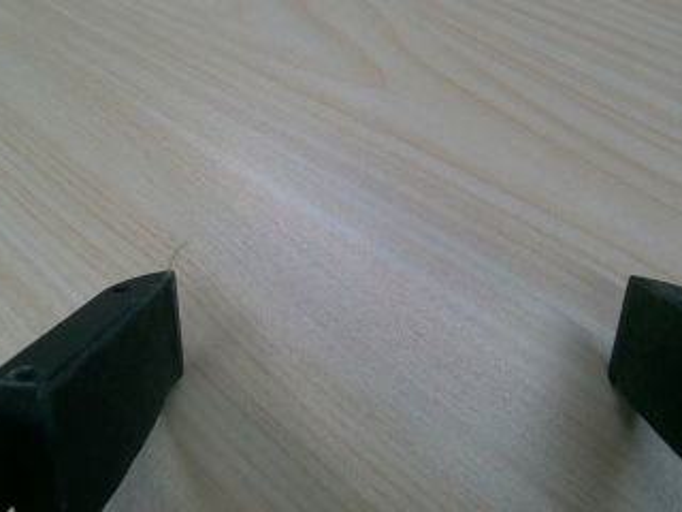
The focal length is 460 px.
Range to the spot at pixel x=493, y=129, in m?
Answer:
about 0.13 metres
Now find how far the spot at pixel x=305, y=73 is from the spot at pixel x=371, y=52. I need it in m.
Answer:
about 0.02 metres
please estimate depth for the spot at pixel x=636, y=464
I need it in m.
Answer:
about 0.09 metres
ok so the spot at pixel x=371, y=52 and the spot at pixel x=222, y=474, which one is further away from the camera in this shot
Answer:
the spot at pixel x=371, y=52
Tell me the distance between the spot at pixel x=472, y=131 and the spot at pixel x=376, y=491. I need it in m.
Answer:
about 0.09 metres
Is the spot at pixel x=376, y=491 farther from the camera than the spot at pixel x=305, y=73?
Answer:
no
